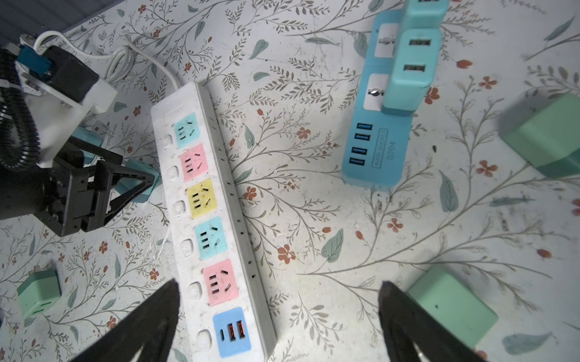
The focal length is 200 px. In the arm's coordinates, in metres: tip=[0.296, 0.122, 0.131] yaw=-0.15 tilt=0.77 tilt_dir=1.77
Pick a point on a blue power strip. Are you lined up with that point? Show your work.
Blue power strip: pixel (376, 125)
Where the gripper would land if lowered vertically: (314, 258)
Offset right in the picture ≈ 0.065 m
Offset up in the picture ≈ 0.110 m
Picture right, in the arm's axes = (cos(yaw), sin(yaw)) = (cos(-0.15), sin(-0.15)) = (0.989, -0.149)
Picture up, in the arm's axes = (-sin(yaw), cos(yaw)) = (0.149, 0.989)
Move = offset right · picture right + offset up · picture up = 0.065 · (0.989, -0.149) + 0.110 · (0.149, 0.989) = (0.081, 0.099) m
New position = tip + move = (0.296, 0.122) + (0.081, 0.099) = (0.377, 0.221) m
Length of the move = √(0.081² + 0.099²) = 0.128 m
Lined up (within 0.02 m)? 0.128 ≥ 0.02, so no
